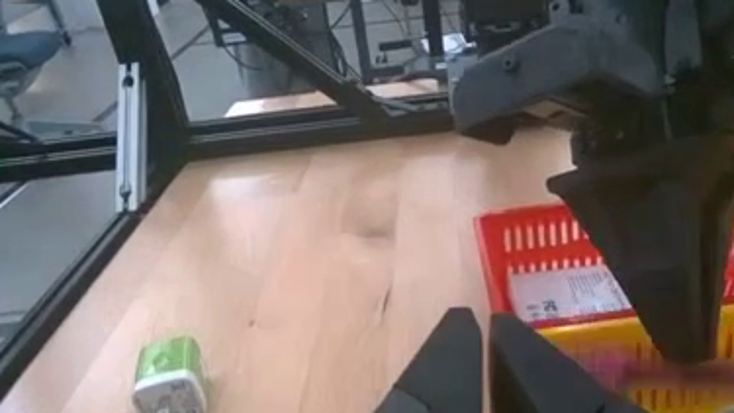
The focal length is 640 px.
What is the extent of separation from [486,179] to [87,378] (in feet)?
1.112

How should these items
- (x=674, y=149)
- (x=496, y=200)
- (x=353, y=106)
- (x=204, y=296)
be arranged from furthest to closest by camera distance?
(x=353, y=106) → (x=496, y=200) → (x=204, y=296) → (x=674, y=149)

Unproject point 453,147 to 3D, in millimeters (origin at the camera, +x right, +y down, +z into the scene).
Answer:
(87, -58, 632)

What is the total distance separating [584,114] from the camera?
0.654 ft

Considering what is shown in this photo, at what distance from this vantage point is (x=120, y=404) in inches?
14.83

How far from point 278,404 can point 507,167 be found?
31.5 centimetres

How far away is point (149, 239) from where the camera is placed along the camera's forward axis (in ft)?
1.839

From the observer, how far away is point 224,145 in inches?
27.61

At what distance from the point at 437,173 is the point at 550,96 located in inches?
16.04

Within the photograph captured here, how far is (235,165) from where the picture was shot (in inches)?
26.68

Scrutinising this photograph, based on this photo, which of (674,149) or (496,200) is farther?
(496,200)

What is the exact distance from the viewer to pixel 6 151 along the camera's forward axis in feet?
2.408

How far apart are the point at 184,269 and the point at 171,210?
0.118 m

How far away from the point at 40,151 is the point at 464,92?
655mm

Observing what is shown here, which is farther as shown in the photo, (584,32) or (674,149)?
(674,149)

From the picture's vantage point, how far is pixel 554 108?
0.189 meters

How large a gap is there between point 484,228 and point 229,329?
177 mm

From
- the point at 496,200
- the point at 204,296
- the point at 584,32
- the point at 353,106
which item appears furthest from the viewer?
the point at 353,106

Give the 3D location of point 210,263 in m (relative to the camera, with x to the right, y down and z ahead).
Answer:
(-0.118, 0.044, 0.505)

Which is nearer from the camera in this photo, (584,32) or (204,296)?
(584,32)

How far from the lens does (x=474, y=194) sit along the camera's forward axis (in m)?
0.534

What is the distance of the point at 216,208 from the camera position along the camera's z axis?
59.1 centimetres

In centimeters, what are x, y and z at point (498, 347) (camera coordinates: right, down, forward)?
(1.9, 2.0, 8.8)
